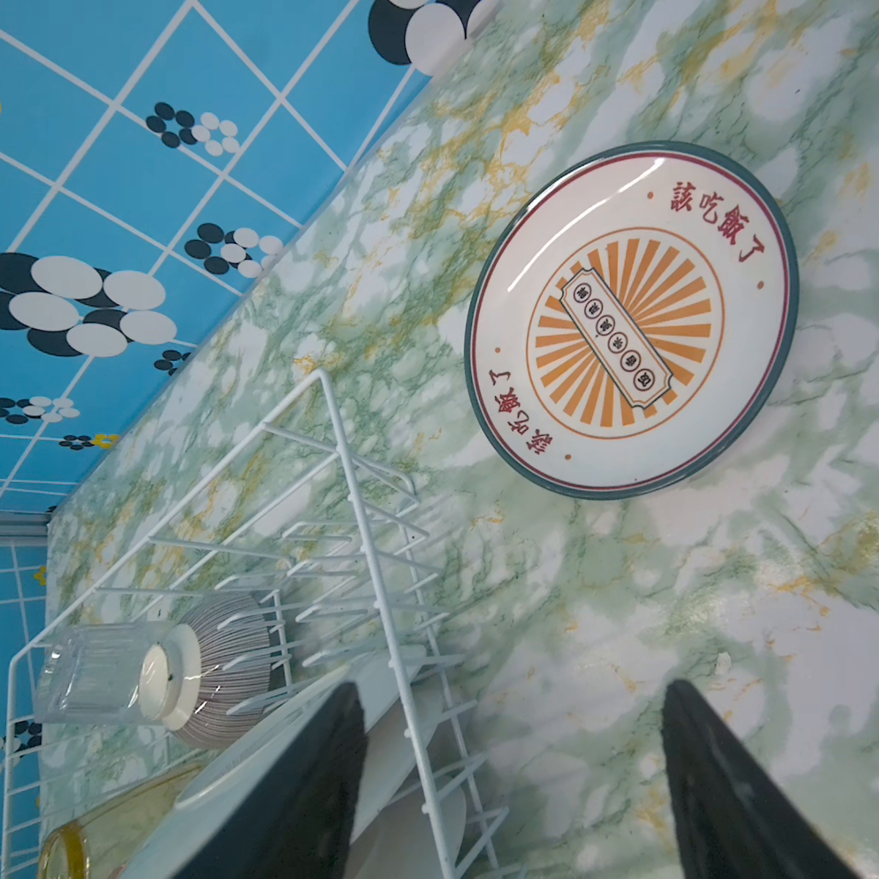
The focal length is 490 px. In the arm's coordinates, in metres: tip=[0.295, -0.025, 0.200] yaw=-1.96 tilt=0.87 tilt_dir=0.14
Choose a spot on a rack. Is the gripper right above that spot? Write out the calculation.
Rack: at (321, 551)
Spot straight below the gripper: (697, 615)
Error right in the image: about -0.302 m
Error up in the image: about 0.034 m
Image right, in the arm's axes = (cos(yaw), sin(yaw)) = (cos(-1.96), sin(-1.96)) = (-0.379, -0.925)
Image up, in the arm's axes = (-sin(yaw), cos(yaw)) = (0.925, -0.379)
Move = error right * image right + error up * image up = -0.302 * (-0.379, -0.925) + 0.034 * (0.925, -0.379) = (0.146, 0.266) m
Goal = tip + move = (0.295, -0.025) + (0.146, 0.266) = (0.441, 0.241) m
Length of the move = sqrt(0.146^2 + 0.266^2) = 0.303 m
Lined up (within 0.02 m)? 0.303 >= 0.02, so no
